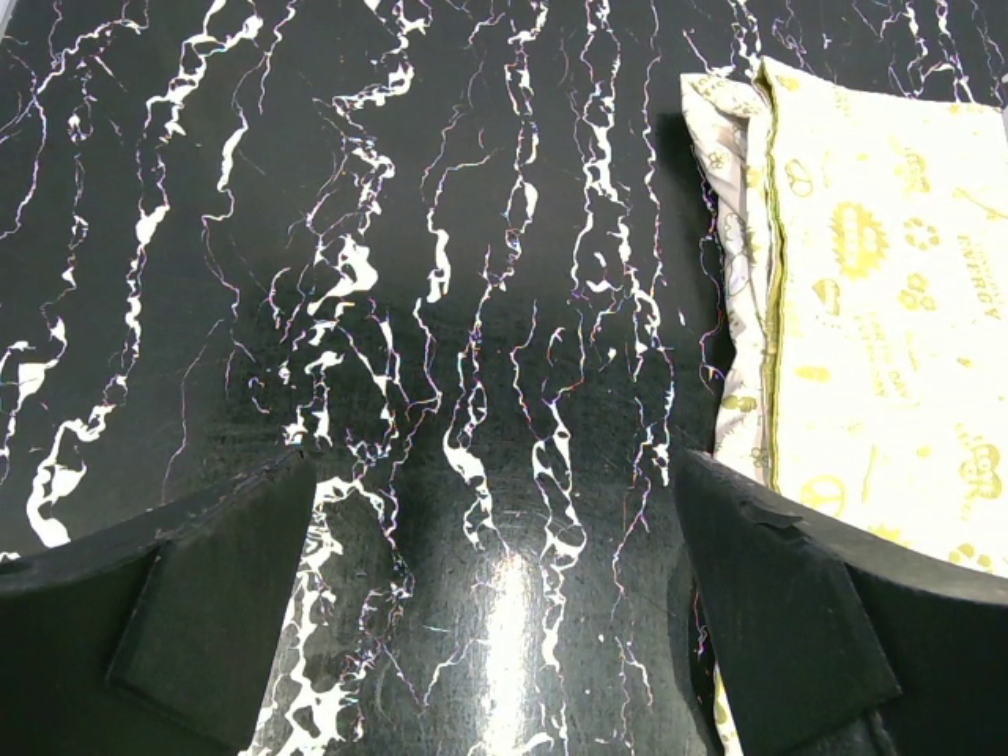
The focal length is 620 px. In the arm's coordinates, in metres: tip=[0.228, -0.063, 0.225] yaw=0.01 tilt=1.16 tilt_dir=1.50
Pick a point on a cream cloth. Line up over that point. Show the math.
Cream cloth: pixel (862, 200)
Spot straight below the gripper: (430, 520)
Gap right in the image ~ 0.303 m
Gap up in the image ~ 0.237 m
Image right, in the arm's axes = (cos(yaw), sin(yaw)) = (cos(0.01), sin(0.01)) = (1.000, 0.010)
Image up, in the arm's axes = (-sin(yaw), cos(yaw)) = (-0.010, 1.000)
Move = gap right * image right + gap up * image up = 0.303 * (1.000, 0.010) + 0.237 * (-0.010, 1.000) = (0.301, 0.240) m
Goal = tip + move = (0.228, -0.063) + (0.301, 0.240) = (0.529, 0.177) m
Length of the move = sqrt(0.301**2 + 0.240**2) = 0.385 m
Already lined up (within 0.02 m)? 0.385 >= 0.02, so no
